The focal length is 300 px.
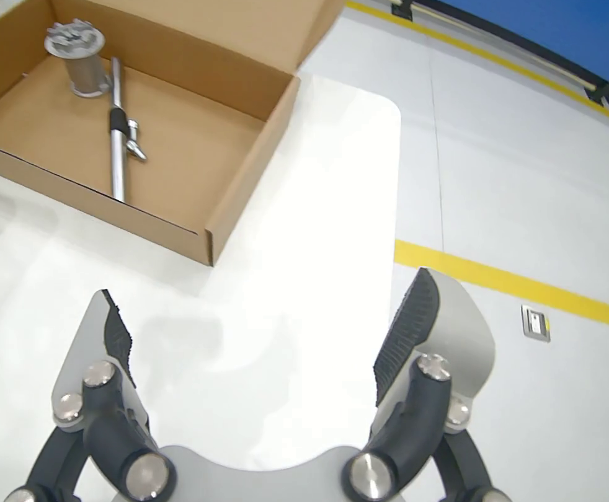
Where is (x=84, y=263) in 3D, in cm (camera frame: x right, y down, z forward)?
(-19.5, 1.3, 24.2)

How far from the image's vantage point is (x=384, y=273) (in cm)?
31.6

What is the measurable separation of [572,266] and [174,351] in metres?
1.626

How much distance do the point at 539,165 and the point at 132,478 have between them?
1906mm

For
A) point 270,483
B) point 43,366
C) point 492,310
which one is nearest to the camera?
point 270,483

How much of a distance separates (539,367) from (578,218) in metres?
0.801

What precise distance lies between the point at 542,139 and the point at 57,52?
200.5 centimetres

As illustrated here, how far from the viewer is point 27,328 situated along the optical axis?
21.0 cm

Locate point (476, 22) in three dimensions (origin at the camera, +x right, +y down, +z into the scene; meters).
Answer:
(0.989, -1.309, 1.734)

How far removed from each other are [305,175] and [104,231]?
0.702ft

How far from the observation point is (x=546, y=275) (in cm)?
124.1

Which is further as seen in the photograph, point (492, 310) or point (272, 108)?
point (492, 310)

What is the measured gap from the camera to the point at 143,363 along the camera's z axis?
0.224m

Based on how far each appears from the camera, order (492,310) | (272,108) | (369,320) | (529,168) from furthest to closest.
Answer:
(529,168), (492,310), (272,108), (369,320)

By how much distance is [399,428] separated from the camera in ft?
0.216

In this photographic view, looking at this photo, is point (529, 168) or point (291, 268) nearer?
point (291, 268)

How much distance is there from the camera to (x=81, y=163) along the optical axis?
276 millimetres

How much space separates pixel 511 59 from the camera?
72.20 inches

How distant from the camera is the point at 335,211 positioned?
333 millimetres

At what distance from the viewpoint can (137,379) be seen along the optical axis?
0.219 meters

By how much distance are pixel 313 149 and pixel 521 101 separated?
1.885 meters

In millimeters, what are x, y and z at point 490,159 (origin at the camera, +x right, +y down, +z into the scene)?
(845, -410, 1425)
